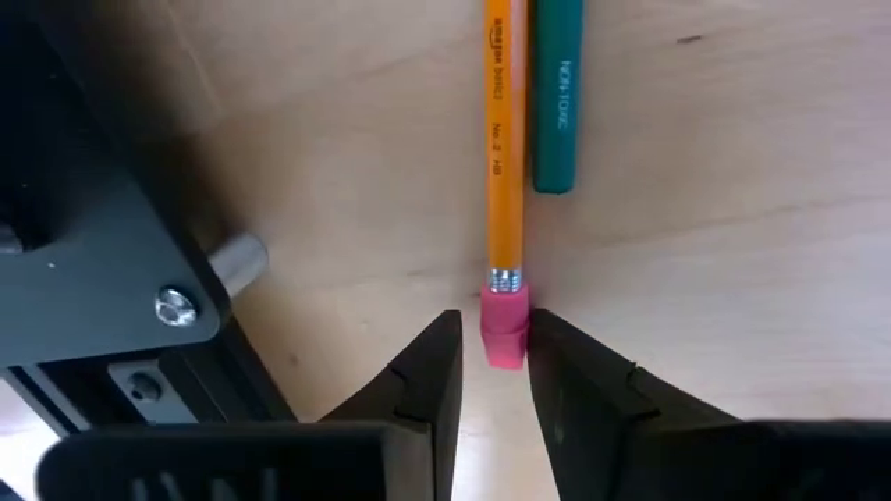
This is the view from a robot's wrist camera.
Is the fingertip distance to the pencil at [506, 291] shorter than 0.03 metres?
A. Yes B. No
A.
